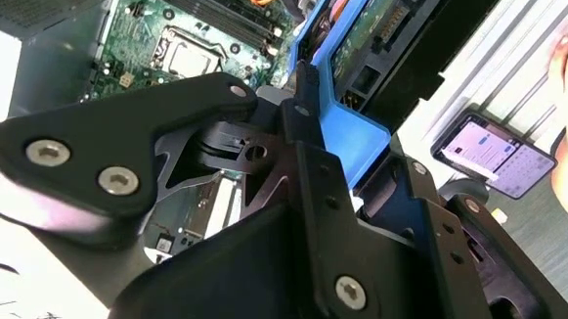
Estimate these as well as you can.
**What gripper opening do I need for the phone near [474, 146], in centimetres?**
I'd say 7.7 centimeters.

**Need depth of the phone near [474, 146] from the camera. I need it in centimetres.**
About 49.1 centimeters.

